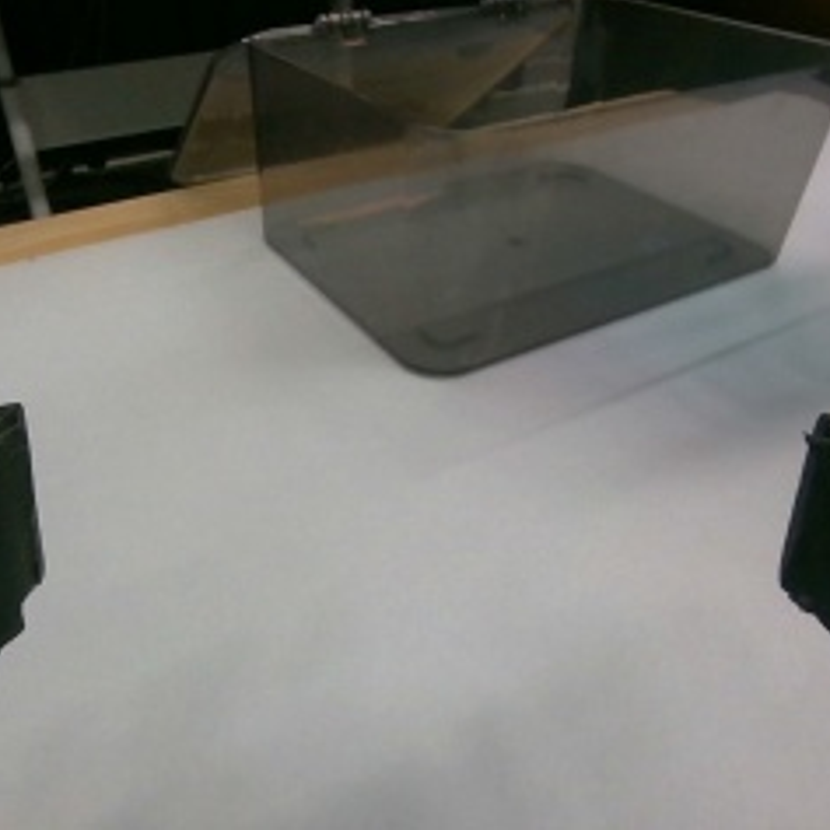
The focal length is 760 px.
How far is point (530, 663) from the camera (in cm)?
20.1
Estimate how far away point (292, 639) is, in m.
0.208
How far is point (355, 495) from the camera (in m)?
0.251
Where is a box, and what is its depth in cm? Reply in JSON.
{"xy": [537, 155], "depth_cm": 25.6}
